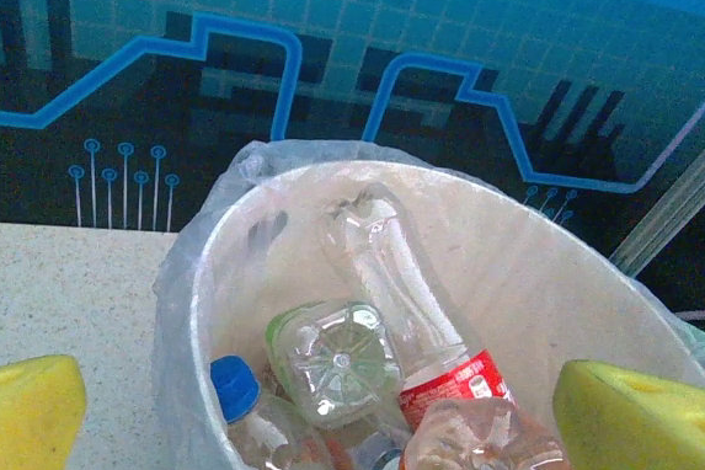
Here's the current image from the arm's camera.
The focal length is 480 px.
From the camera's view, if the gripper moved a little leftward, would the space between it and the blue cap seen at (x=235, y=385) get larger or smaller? smaller
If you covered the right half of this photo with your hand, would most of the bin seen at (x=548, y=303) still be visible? no
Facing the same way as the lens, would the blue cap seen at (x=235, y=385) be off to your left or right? left
